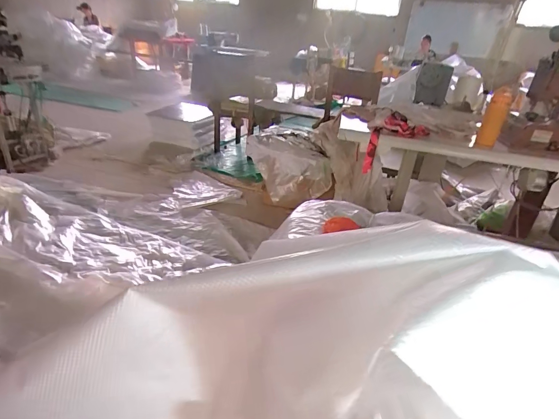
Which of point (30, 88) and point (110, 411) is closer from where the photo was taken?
point (110, 411)

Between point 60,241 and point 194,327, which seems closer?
point 194,327

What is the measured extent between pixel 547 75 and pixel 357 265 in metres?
1.371

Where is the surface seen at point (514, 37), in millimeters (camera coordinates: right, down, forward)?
(1111, -814, 1619)

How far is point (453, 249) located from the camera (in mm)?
184

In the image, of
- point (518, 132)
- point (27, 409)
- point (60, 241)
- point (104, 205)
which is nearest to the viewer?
point (27, 409)

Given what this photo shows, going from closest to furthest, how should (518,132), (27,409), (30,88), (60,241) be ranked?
(27,409), (518,132), (60,241), (30,88)

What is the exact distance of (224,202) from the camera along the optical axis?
228.3 cm

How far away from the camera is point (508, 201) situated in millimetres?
2147

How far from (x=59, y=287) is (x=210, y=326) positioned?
1341 millimetres

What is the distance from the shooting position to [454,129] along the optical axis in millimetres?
1377

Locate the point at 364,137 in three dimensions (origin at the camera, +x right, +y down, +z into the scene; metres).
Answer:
(0.326, -0.275, 1.307)

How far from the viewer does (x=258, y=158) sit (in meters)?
2.226

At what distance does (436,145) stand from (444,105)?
34.03 inches

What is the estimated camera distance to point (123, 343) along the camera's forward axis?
0.258 metres

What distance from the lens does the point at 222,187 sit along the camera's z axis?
2.548 m

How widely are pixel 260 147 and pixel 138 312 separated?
196.8cm

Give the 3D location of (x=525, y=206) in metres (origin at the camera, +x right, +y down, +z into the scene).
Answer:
(1.245, -0.014, 1.734)

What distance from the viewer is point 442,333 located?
0.481 ft

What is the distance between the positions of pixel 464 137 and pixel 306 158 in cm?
92.4

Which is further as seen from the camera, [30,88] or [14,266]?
[30,88]

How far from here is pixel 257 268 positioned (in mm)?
218

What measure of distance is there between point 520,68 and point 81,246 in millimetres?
2345
